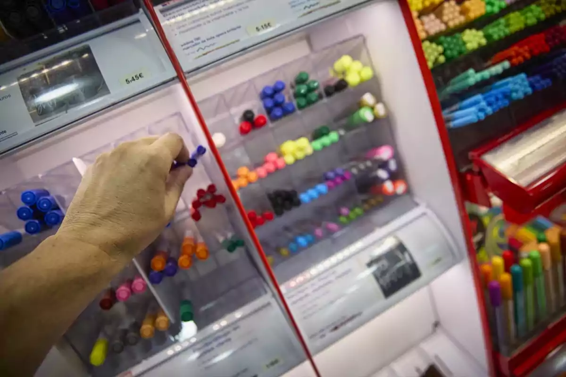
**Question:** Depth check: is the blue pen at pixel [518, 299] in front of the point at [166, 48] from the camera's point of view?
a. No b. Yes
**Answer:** a.

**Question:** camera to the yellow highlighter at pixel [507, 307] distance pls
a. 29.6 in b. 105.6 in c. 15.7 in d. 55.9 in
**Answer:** a.

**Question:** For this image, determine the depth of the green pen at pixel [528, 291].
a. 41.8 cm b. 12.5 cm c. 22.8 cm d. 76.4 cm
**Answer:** d.

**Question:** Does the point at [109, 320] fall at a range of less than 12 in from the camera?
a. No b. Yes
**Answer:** a.

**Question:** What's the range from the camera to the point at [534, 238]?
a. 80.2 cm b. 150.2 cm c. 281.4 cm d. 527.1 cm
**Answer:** a.

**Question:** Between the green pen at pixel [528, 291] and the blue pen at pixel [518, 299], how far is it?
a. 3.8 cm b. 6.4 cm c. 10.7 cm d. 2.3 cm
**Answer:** d.

